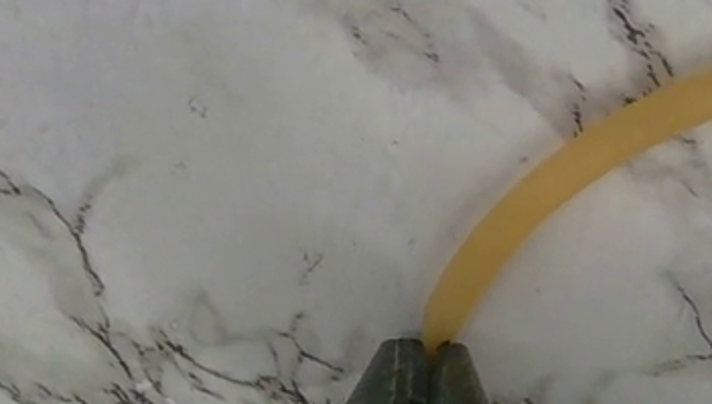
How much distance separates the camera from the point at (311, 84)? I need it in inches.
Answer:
5.5
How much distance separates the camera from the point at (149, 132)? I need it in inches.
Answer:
5.9
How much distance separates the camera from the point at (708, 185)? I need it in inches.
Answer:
5.1
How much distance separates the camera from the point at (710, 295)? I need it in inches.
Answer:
5.3
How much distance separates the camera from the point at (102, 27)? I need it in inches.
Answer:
5.8
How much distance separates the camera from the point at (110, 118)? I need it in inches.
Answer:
5.9
